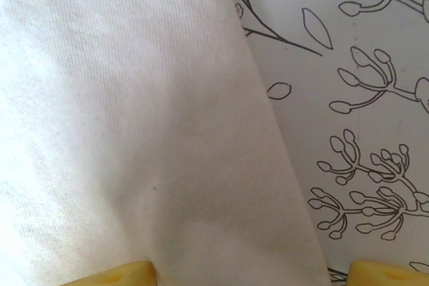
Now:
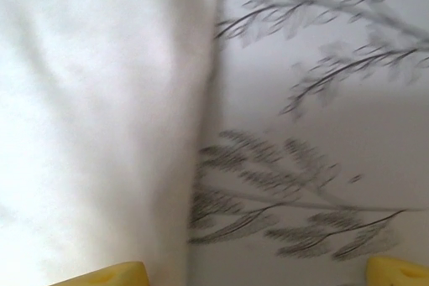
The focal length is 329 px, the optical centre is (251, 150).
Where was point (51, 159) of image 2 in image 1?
out of view
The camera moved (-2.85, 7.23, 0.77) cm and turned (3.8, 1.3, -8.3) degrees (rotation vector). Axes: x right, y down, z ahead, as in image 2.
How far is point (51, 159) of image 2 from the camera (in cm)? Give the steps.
Match in image 1: out of view, so can't triangulate
Depth by eye ~ 9.8 cm
